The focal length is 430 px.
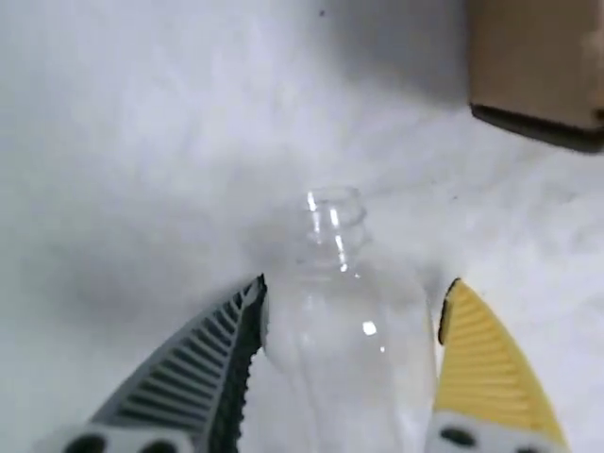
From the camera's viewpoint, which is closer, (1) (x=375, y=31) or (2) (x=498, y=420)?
(2) (x=498, y=420)

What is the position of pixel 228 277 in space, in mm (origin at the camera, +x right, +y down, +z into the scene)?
(-23, 16, 133)

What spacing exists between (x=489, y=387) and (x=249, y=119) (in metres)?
0.09

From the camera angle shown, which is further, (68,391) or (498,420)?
(68,391)

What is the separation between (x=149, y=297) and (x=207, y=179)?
0.142ft

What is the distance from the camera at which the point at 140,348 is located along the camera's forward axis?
0.462 feet

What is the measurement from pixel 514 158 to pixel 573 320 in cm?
5.7

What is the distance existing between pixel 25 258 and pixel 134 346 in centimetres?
4.3

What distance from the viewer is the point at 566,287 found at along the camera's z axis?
132 millimetres

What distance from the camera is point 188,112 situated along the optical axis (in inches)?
4.72

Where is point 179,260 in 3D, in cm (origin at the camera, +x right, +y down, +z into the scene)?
(-3.8, 1.0, 13.2)

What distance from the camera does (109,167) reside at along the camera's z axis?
0.12 metres

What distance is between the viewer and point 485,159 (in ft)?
0.40

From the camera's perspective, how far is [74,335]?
0.14 m

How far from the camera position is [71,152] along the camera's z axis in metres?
0.12

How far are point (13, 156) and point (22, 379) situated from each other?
3.00 inches

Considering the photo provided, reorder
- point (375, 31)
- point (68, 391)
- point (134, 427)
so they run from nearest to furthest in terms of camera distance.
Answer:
point (134, 427), point (375, 31), point (68, 391)

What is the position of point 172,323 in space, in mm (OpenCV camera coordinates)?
(-42, 31, 138)

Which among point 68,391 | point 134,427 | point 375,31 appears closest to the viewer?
point 134,427

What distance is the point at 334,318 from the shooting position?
12.7cm

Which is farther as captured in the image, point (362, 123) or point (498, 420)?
point (362, 123)

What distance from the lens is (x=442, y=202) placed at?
0.12 meters

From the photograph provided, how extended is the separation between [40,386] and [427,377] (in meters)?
0.13
